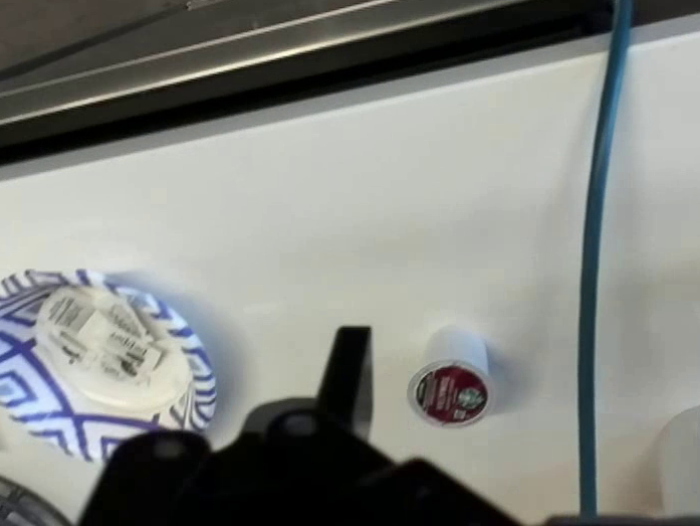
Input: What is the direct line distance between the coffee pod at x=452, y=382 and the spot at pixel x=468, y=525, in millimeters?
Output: 329 mm.
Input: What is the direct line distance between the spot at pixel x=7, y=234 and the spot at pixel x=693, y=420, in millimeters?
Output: 436 mm.
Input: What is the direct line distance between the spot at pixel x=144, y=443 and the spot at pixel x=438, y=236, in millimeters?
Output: 321 mm.
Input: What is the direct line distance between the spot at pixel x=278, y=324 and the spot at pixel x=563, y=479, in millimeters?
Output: 217 mm.
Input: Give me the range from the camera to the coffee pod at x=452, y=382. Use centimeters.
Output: 41.0 cm.
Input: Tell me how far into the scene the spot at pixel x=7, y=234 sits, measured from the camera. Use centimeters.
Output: 48.1 cm.
